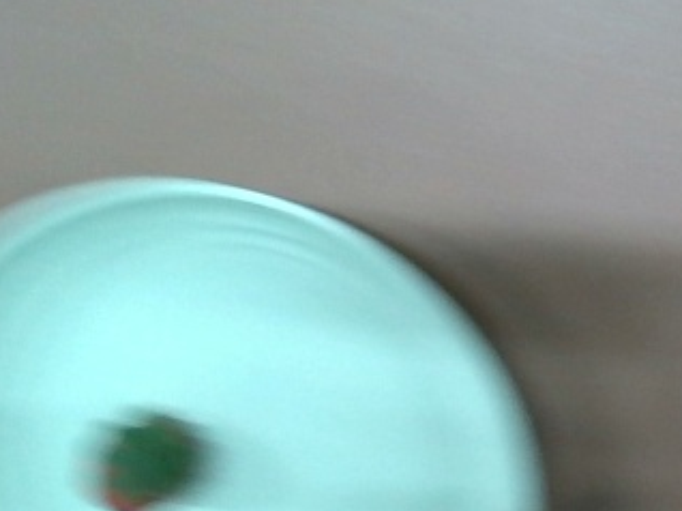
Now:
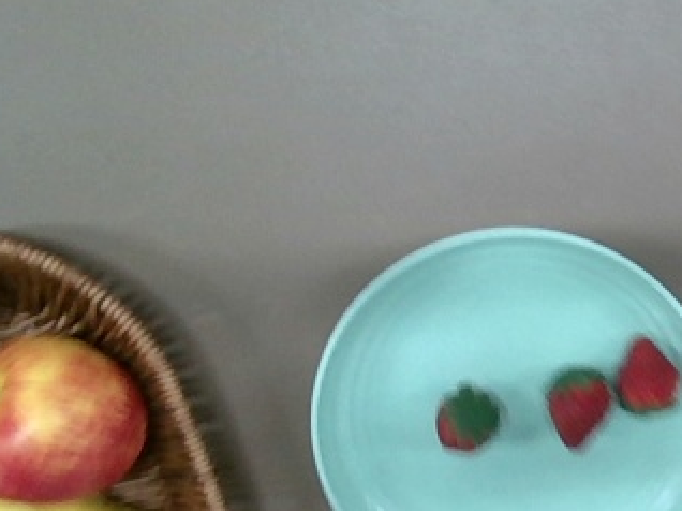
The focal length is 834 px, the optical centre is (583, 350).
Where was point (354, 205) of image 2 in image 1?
[21, 101]
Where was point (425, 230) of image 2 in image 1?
[126, 164]
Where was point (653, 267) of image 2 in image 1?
[466, 292]
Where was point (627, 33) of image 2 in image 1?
out of view
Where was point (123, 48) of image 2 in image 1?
out of view
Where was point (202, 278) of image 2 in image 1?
out of view
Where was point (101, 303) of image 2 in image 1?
out of view
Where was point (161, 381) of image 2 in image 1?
out of view
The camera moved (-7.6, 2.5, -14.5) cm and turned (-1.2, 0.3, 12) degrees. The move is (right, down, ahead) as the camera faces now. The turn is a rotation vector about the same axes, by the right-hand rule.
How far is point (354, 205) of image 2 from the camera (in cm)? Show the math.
Match in image 1: (21, 101)
Lens distortion: too large to triangulate
Estimated depth ≈ 39.1 cm
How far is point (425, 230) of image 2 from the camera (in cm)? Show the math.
Match in image 1: (126, 164)
Lens distortion: small
Without the rotation = (126, 164) rotated by (1.2, -0.3, -12) degrees = (88, 246)
Parallax in x = 88 - 425 = -337 px
Pixels from centre = 88 - 583 = -495 px
Depth = (focal length · move right - pixels from centre · move ahead) / parallax = (834 · (-7.6) - (-495) · (-14.5)) / (-337) = (-6338.4 - 7177.5) / (-337) = -13515.9 / (-337) = 40.1 cm
